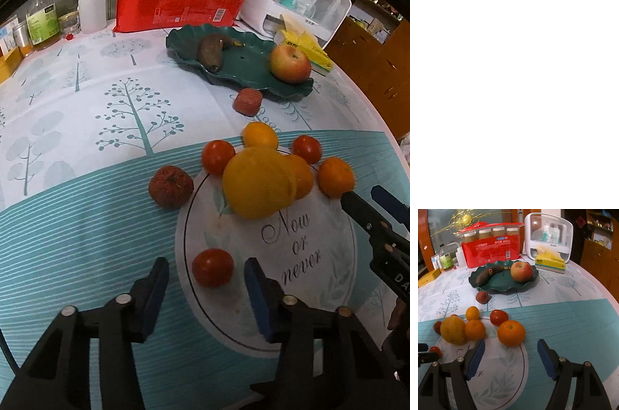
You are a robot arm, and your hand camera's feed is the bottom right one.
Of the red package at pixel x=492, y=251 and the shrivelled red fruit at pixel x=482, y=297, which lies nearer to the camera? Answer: shrivelled red fruit
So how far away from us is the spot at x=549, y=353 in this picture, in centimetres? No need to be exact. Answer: 8
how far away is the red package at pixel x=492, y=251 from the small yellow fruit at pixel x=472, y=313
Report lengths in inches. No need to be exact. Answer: 14
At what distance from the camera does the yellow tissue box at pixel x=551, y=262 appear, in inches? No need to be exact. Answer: 14
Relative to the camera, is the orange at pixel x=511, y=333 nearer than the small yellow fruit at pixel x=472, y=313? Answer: yes
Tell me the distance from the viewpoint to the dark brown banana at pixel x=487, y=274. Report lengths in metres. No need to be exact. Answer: 0.29
